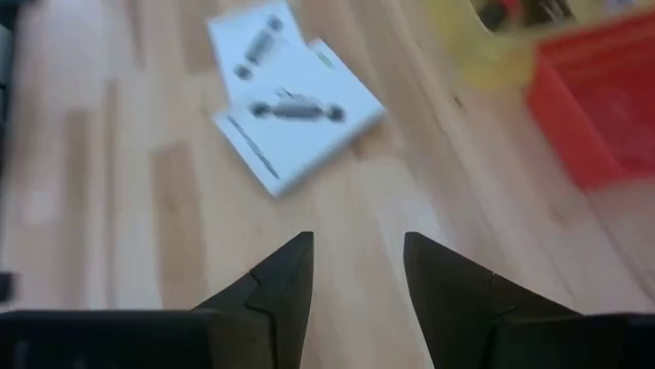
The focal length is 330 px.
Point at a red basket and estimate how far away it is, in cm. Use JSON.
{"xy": [590, 97], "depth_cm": 27.8}
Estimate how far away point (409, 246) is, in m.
0.102
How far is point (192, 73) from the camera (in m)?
0.336
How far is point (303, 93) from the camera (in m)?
0.276
